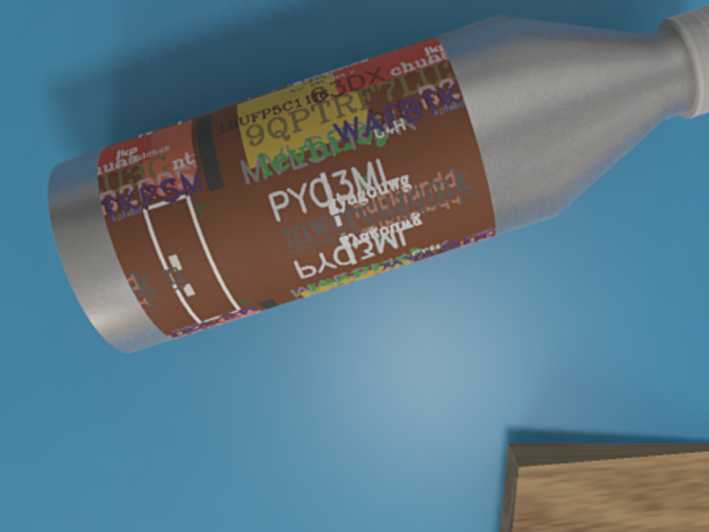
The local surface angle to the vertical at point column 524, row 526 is 81 degrees.
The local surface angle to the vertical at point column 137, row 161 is 33 degrees.
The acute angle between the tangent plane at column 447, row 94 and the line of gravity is 55 degrees.
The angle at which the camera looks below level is 73 degrees.
